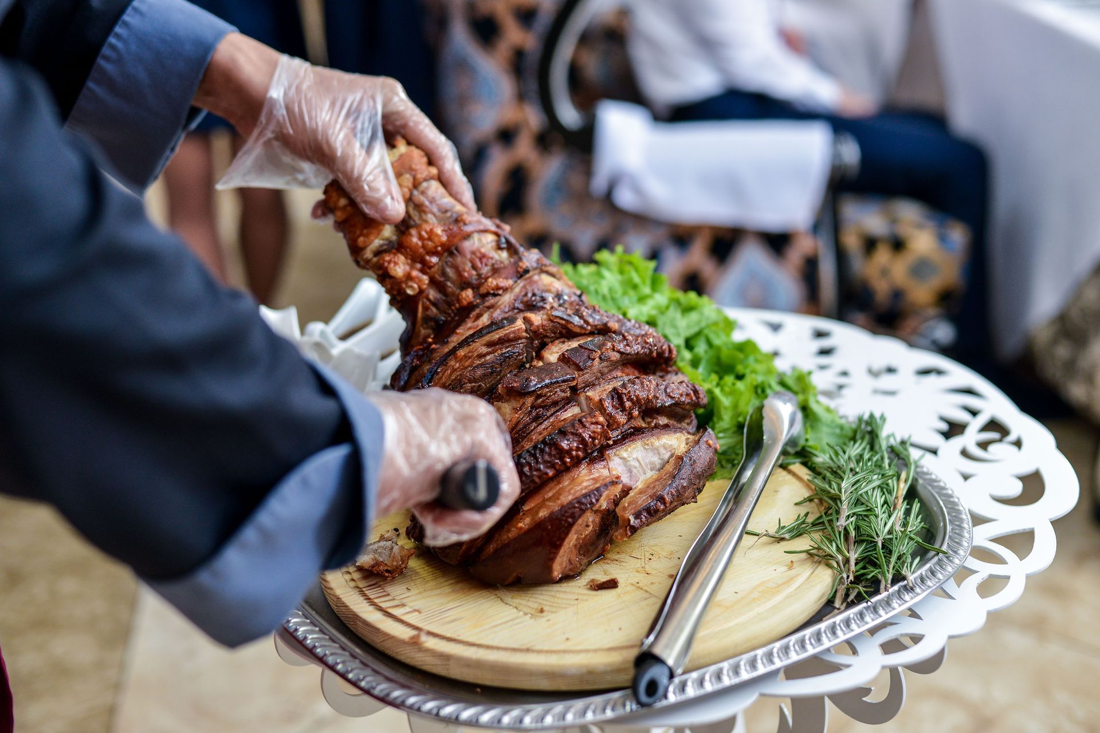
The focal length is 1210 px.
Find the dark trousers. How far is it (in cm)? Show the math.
Pixel: (899, 173)
Opposite edges: (727, 91), (985, 241)
Size in pixels = √((985 - 727)² + (241 - 91)²) = 298 px
Real size ≈ 42.5 cm
Distance from the camera = focal length × real size / size in pixels = 1210 × 42.5 / 298 = 172.6 cm
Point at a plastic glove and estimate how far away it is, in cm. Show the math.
Pixel: (339, 138)
Opposite edges: (255, 125), (458, 158)
Size in pixels = √((458 - 255)² + (158 - 125)²) = 206 px
Real size ≈ 15.0 cm
Distance from the camera = focal length × real size / size in pixels = 1210 × 15.0 / 206 = 88.1 cm
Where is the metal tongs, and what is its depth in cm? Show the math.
Pixel: (715, 547)
Opposite edges: (638, 701), (790, 393)
Size in pixels = √((790 - 638)² + (701 - 393)²) = 343 px
Real size ≈ 21.0 cm
Distance from the camera = focal length × real size / size in pixels = 1210 × 21.0 / 343 = 74.1 cm
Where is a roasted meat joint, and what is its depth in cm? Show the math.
Pixel: (536, 380)
Opposite edges: (391, 146), (641, 525)
Size in pixels = √((641 - 391)² + (525 - 146)²) = 454 px
Real size ≈ 30.7 cm
Distance from the camera = focal length × real size / size in pixels = 1210 × 30.7 / 454 = 81.8 cm
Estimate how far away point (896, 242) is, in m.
1.71
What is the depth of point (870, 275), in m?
1.73
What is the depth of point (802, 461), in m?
0.89
